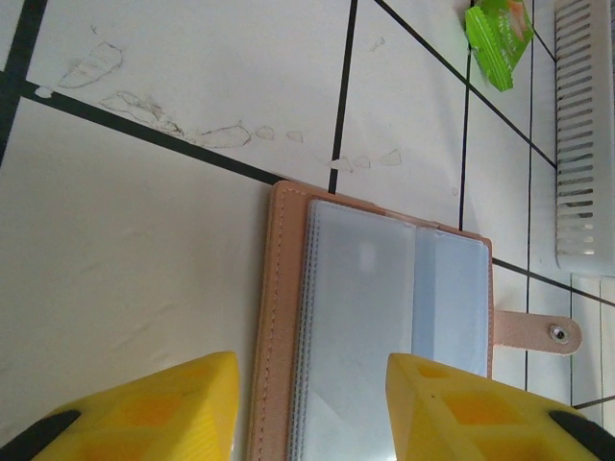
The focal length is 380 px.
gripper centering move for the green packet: Right: 11.1 cm and up: 8.3 cm.
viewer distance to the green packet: 22.2 cm.
